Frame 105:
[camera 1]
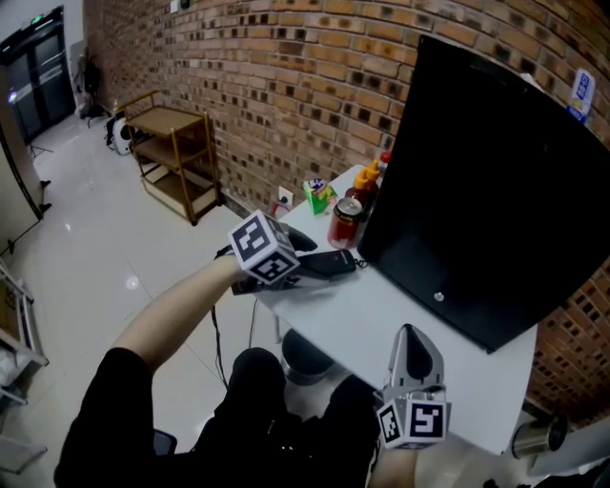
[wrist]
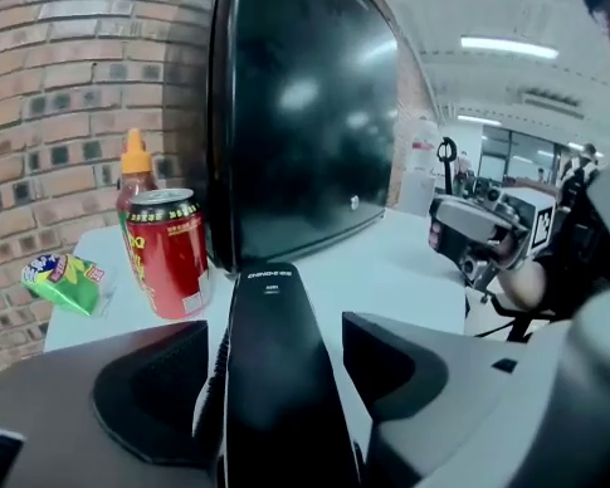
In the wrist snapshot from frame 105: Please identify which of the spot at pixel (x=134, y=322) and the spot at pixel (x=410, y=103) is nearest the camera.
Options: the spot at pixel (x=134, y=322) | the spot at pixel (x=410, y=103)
the spot at pixel (x=134, y=322)
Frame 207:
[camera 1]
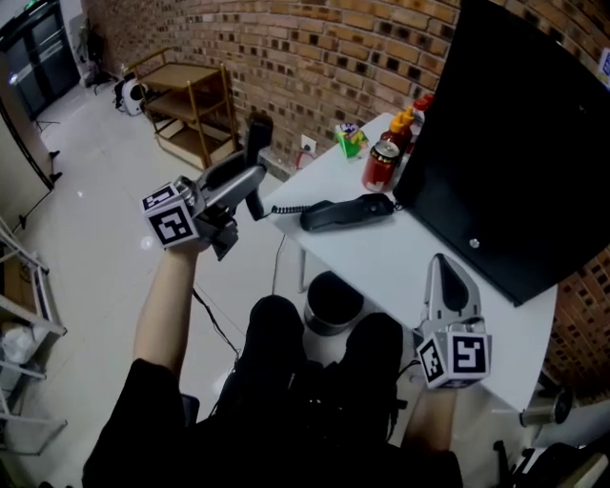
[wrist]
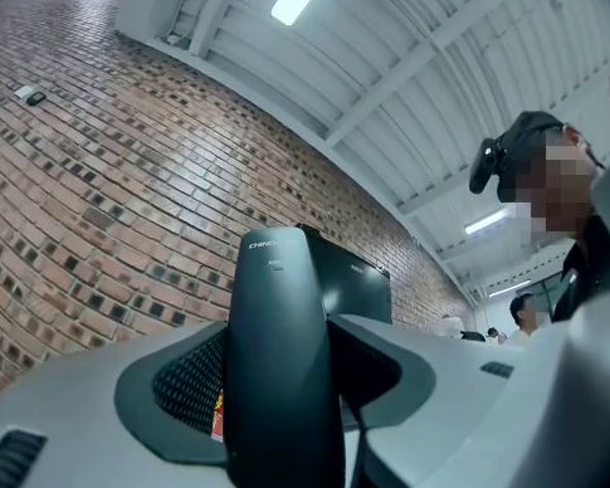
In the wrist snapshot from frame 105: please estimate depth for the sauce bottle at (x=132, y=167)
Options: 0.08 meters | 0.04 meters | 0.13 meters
0.13 meters
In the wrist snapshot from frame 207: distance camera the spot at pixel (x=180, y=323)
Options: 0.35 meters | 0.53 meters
0.53 meters
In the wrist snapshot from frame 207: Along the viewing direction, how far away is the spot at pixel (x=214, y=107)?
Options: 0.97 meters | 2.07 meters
0.97 meters
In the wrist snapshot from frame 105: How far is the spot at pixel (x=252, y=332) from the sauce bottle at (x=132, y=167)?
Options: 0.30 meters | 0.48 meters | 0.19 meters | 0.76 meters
0.19 meters
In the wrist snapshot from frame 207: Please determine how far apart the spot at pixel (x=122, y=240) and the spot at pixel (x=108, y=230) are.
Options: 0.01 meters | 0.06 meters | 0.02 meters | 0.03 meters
0.06 meters
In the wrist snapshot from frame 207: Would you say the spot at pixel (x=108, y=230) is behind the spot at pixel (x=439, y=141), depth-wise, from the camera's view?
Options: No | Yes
No
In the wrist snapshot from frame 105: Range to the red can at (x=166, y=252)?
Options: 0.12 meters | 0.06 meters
0.12 meters
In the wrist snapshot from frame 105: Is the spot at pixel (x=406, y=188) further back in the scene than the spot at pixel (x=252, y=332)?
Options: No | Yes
Yes
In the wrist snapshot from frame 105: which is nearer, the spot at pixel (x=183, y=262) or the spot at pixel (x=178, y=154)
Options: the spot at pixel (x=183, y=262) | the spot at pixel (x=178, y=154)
the spot at pixel (x=183, y=262)
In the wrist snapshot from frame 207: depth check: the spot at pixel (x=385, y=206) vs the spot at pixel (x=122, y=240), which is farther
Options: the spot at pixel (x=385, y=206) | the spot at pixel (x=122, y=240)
the spot at pixel (x=385, y=206)
